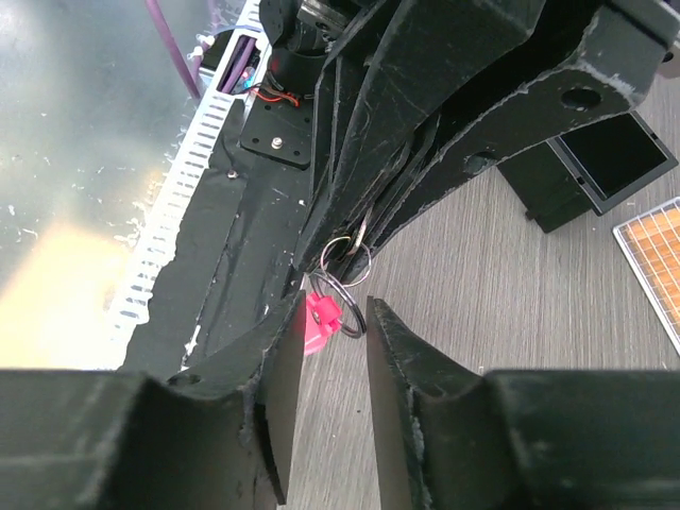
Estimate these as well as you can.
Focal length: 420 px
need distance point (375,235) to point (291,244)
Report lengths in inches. roughly 9.1 inches
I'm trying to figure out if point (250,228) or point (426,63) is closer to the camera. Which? point (426,63)
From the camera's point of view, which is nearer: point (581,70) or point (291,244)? point (581,70)
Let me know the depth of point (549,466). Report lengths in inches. roughly 1.2 inches
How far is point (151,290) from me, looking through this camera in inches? roughly 13.1 inches
